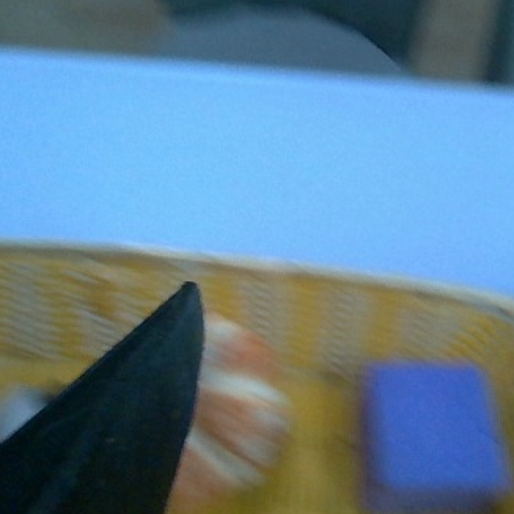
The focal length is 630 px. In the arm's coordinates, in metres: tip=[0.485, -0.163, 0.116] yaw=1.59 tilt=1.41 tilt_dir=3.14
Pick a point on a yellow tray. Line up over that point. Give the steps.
Yellow tray: at (316, 312)
Where the gripper would land: below the picture
Gap right in the picture ≈ 0.006 m
Gap up in the picture ≈ 0.158 m
Picture right, in the arm's axes = (cos(yaw), sin(yaw)) = (cos(1.59), sin(1.59)) = (-0.019, 1.000)
Picture up, in the arm's axes = (-sin(yaw), cos(yaw)) = (-1.000, -0.019)
Move = gap right × picture right + gap up × picture up = 0.006 × (-0.019, 1.000) + 0.158 × (-1.000, -0.019) = (-0.158, 0.003) m
New position = tip + move = (0.485, -0.163) + (-0.158, 0.003) = (0.327, -0.160) m
Length of the move = √((-0.158)² + 0.003²) = 0.158 m
Lined up before the move (within 0.02 m)? 0.158 ≥ 0.02, so no
